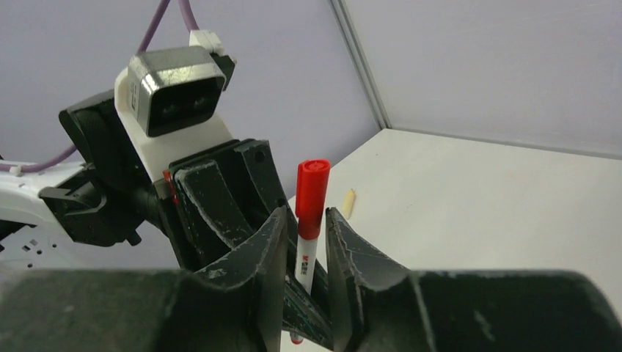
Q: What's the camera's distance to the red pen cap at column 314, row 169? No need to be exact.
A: 13 centimetres
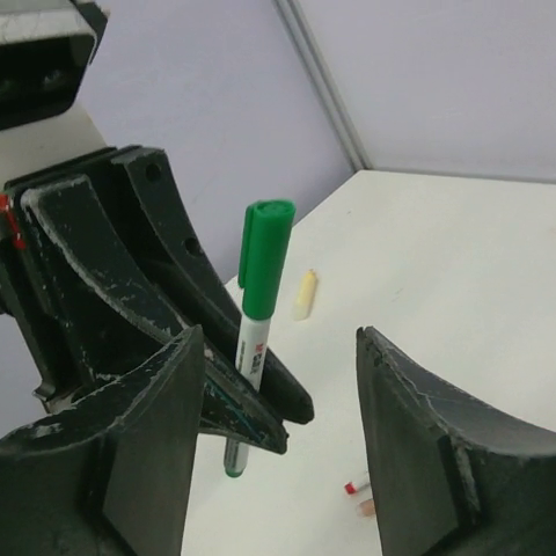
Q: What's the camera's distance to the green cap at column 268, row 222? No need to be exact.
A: 14 centimetres
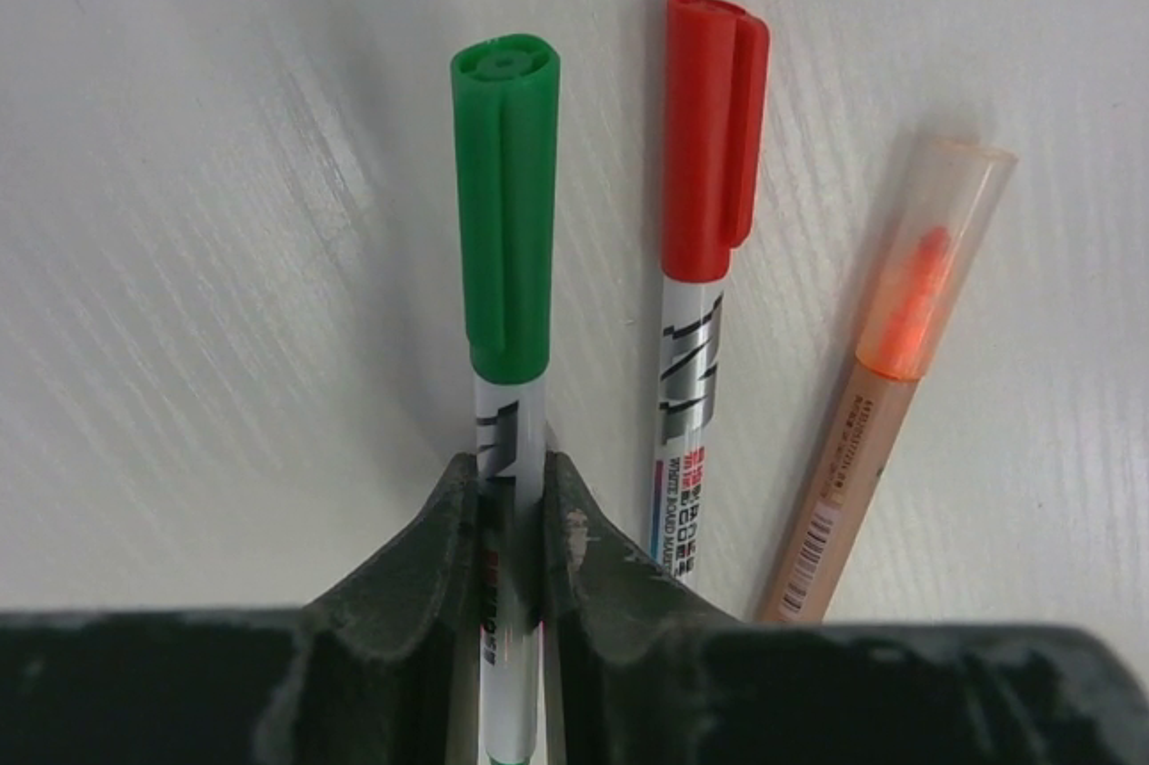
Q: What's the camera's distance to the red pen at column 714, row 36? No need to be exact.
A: 11 centimetres
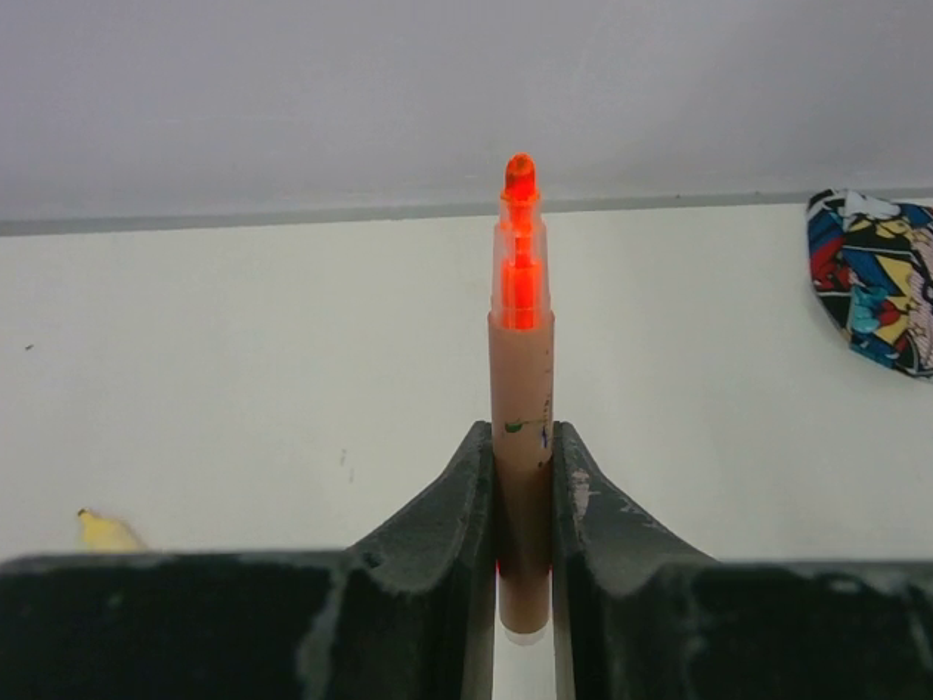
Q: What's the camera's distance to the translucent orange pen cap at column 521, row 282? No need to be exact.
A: 10 centimetres
